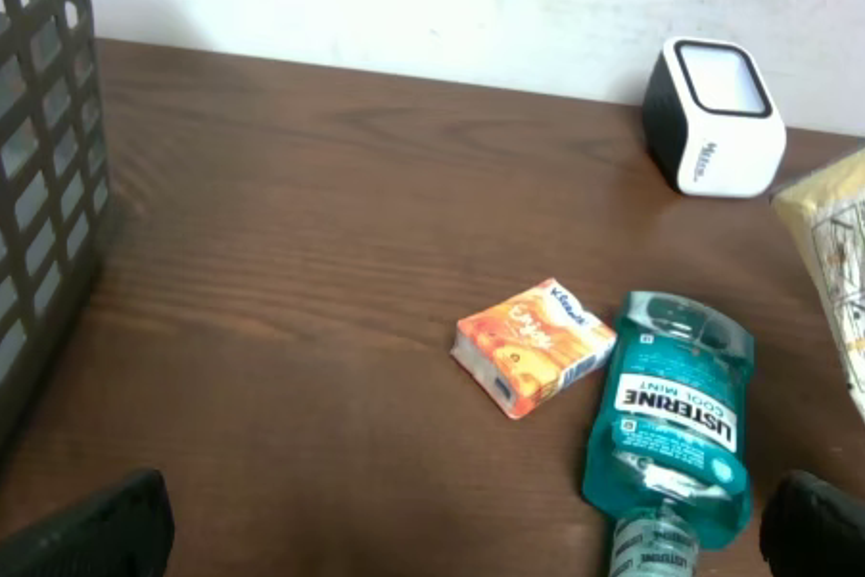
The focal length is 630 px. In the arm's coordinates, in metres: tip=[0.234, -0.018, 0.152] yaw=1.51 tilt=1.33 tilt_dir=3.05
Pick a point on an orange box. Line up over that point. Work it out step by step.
Orange box: at (532, 342)
Going straight down, the gripper lands: below the picture
Gap right in the picture ≈ 0.056 m
Gap up in the picture ≈ 0.172 m
Picture right, in the arm's axes = (cos(yaw), sin(yaw)) = (cos(1.51), sin(1.51)) = (0.061, 0.998)
Picture up, in the arm's axes = (-sin(yaw), cos(yaw)) = (-0.998, 0.061)
Move = gap right × picture right + gap up × picture up = 0.056 × (0.061, 0.998) + 0.172 × (-0.998, 0.061) = (-0.168, 0.066) m
Goal = tip + move = (0.234, -0.018) + (-0.168, 0.066) = (0.066, 0.048) m
Length of the move = √((-0.168)² + 0.066²) = 0.180 m
Lined up before moving (within 0.02 m)? 0.180 ≥ 0.02, so no
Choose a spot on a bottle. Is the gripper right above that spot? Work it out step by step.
Bottle: at (664, 482)
Going straight down, the gripper lands: below the picture
Gap right in the picture ≈ 0.105 m
Gap up in the picture ≈ 0.093 m
Picture right, in the arm's axes = (cos(yaw), sin(yaw)) = (cos(1.51), sin(1.51)) = (0.061, 0.998)
Picture up, in the arm's axes = (-sin(yaw), cos(yaw)) = (-0.998, 0.061)
Move = gap right × picture right + gap up × picture up = 0.105 × (0.061, 0.998) + 0.093 × (-0.998, 0.061) = (-0.086, 0.110) m
Goal = tip + move = (0.234, -0.018) + (-0.086, 0.110) = (0.148, 0.092) m
Length of the move = √((-0.086)² + 0.110²) = 0.140 m
Lined up (within 0.02 m)? 0.140 ≥ 0.02, so no
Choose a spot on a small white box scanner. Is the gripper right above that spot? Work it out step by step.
Small white box scanner: at (716, 131)
Going straight down, the gripper lands: below the picture
Gap right in the picture ≈ 0.207 m
Gap up in the picture ≈ 0.385 m
Picture right, in the arm's axes = (cos(yaw), sin(yaw)) = (cos(1.51), sin(1.51)) = (0.061, 0.998)
Picture up, in the arm's axes = (-sin(yaw), cos(yaw)) = (-0.998, 0.061)
Move = gap right × picture right + gap up × picture up = 0.207 × (0.061, 0.998) + 0.385 × (-0.998, 0.061) = (-0.372, 0.230) m
Goal = tip + move = (0.234, -0.018) + (-0.372, 0.230) = (-0.138, 0.212) m
Length of the move = √((-0.372)² + 0.230²) = 0.437 m
Lined up (within 0.02 m)? 0.437 ≥ 0.02, so no
